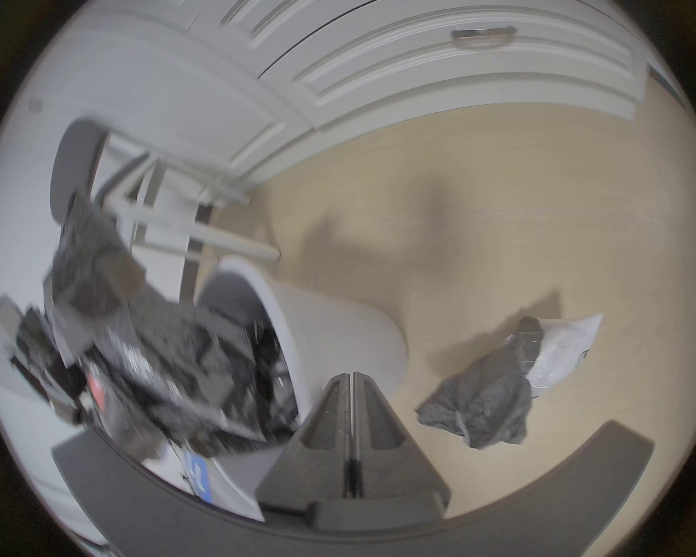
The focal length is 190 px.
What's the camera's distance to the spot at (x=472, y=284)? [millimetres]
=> around 240 millimetres
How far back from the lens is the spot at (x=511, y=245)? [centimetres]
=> around 21.3 centimetres
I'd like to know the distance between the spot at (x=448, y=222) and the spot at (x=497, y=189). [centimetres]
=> around 10.0 centimetres
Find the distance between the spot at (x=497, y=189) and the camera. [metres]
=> around 0.229 metres
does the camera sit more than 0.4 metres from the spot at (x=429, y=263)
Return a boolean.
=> false
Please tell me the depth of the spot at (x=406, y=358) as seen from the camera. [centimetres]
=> around 27.0 centimetres
